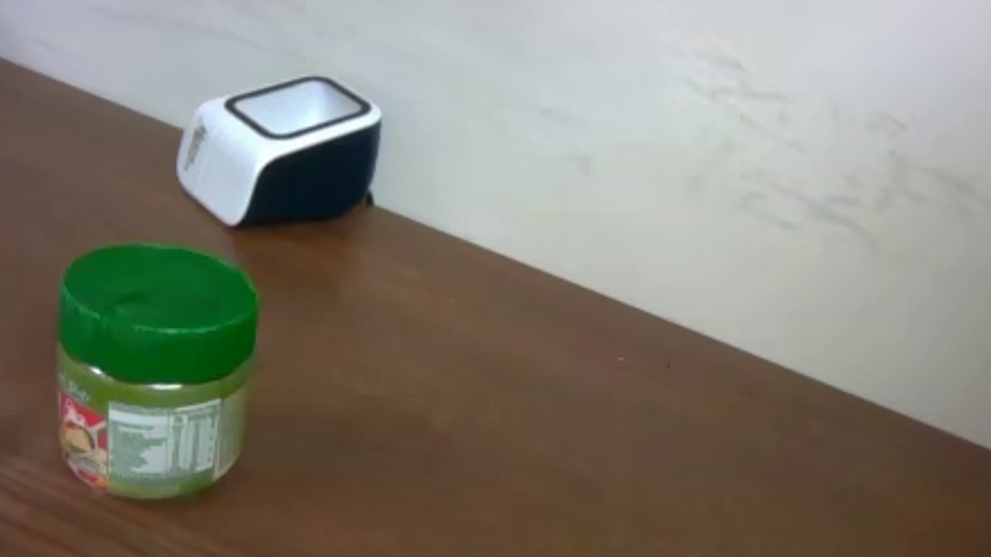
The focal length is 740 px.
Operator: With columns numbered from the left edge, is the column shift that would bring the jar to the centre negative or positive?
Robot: Positive
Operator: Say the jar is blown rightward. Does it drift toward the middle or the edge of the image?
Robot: The middle
